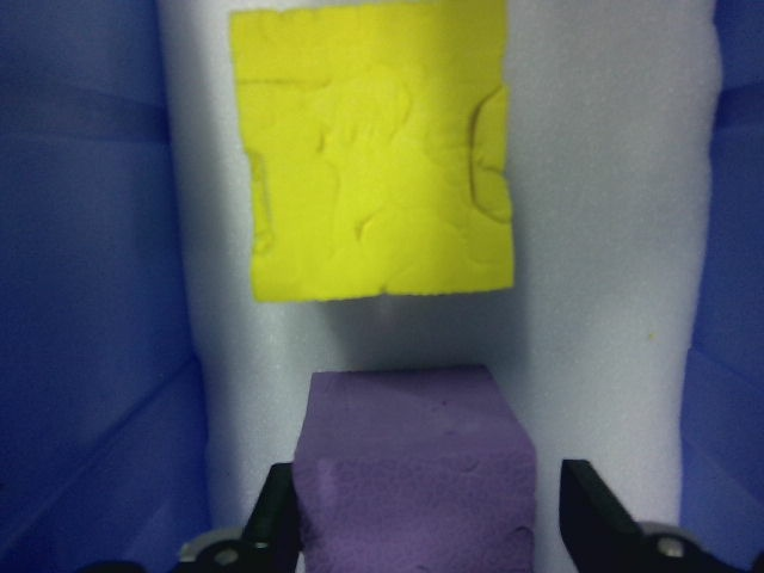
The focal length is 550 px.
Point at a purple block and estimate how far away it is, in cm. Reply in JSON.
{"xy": [412, 466], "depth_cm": 13.0}
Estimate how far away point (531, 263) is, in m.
0.183
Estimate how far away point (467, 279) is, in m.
0.124
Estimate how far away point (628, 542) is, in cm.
10.9
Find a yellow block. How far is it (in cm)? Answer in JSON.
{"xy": [376, 149], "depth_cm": 11.9}
